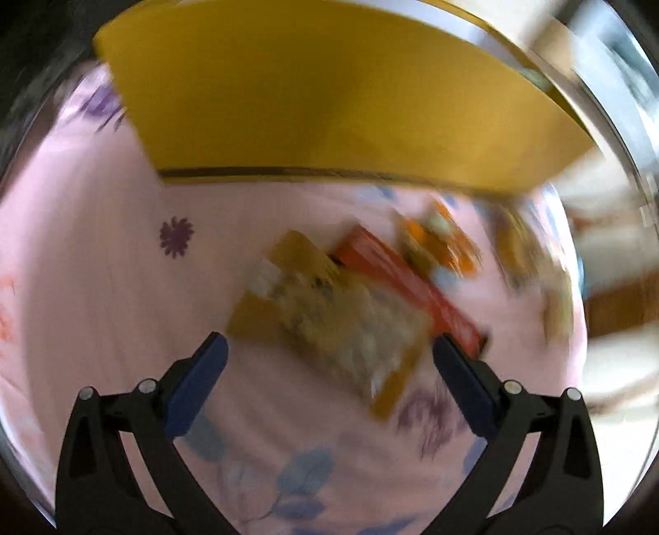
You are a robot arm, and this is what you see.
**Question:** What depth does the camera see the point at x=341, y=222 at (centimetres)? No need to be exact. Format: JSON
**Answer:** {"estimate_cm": 16}

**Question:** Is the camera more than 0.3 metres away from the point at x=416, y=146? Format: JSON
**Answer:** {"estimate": false}

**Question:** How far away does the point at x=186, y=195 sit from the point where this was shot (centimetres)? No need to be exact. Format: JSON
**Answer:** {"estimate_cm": 15}

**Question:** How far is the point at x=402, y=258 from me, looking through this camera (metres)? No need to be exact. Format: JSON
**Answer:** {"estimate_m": 0.15}

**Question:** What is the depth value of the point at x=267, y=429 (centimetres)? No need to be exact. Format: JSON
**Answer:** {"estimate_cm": 11}

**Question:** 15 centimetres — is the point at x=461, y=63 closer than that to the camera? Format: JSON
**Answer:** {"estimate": true}

